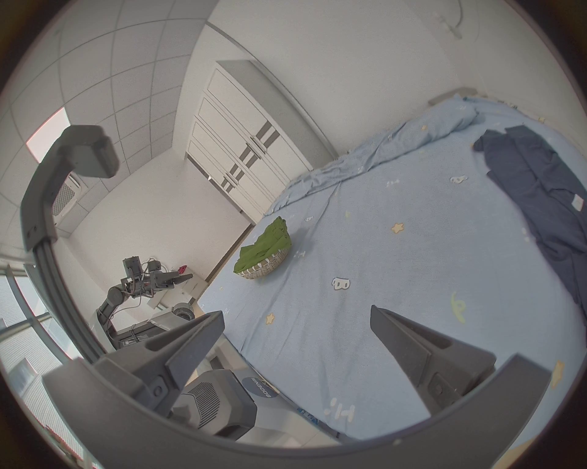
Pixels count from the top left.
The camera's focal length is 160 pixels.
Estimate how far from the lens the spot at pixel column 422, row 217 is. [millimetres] The spot at pixel column 422, row 217 is at a depth of 315mm.
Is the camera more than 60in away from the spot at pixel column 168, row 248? yes
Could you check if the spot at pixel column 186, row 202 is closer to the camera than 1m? no
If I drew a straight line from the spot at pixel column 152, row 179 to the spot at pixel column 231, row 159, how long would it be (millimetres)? The estimated distance from the spot at pixel column 231, row 159 to the spot at pixel column 152, row 179 is 2443mm.
